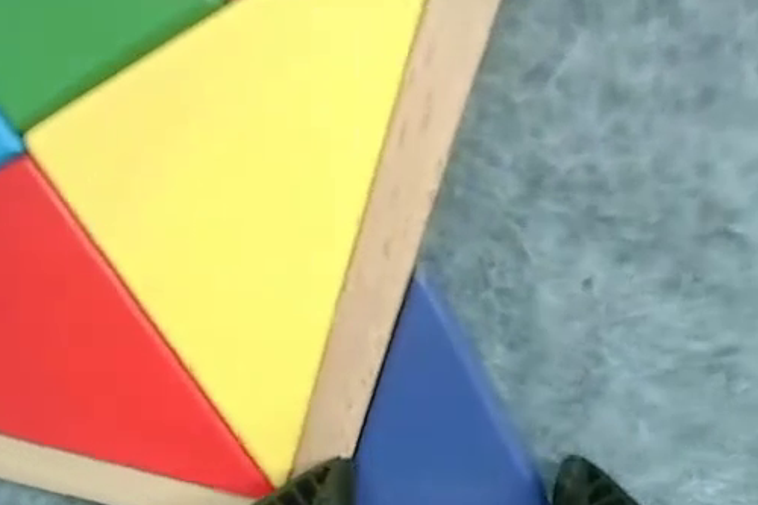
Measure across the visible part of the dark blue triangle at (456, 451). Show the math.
Physical span ~ 3.3 cm
Opposite edges: (362, 429), (540, 472)
Span in pixels = sqrt((540 - 362)**2 + (472 - 429)**2) = 183 px
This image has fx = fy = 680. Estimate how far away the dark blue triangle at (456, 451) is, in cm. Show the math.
Depth = focal length * physical span / span in pixels = 680 * 3.3 / 183 = 12.3 cm
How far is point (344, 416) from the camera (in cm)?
11.0
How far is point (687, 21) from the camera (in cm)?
9.4
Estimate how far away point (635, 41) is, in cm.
9.5
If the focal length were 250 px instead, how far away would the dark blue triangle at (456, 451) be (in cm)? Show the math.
Depth = focal length * physical span / span in pixels = 250 * 3.3 / 183 = 4.5 cm
